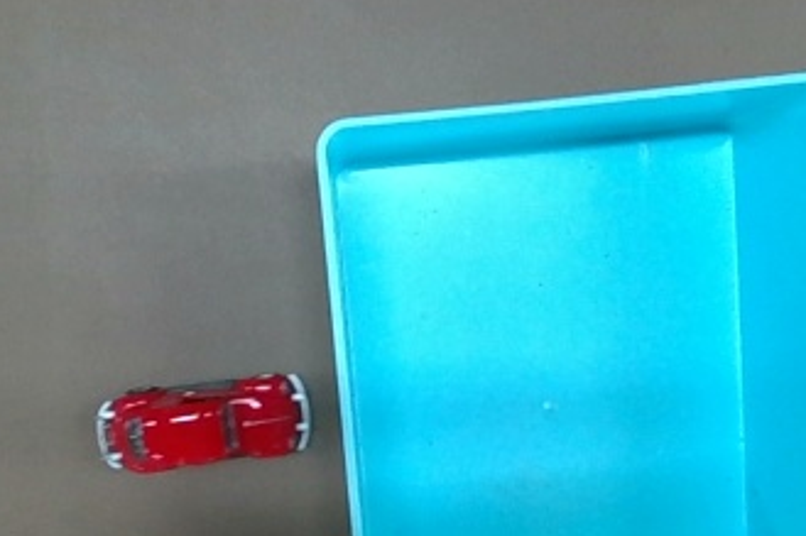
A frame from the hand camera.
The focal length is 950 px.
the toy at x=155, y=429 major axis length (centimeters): 11.6
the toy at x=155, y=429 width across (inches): 1.6
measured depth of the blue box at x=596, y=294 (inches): 20.7
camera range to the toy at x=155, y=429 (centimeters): 50.1
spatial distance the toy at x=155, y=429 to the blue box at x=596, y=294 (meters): 0.253
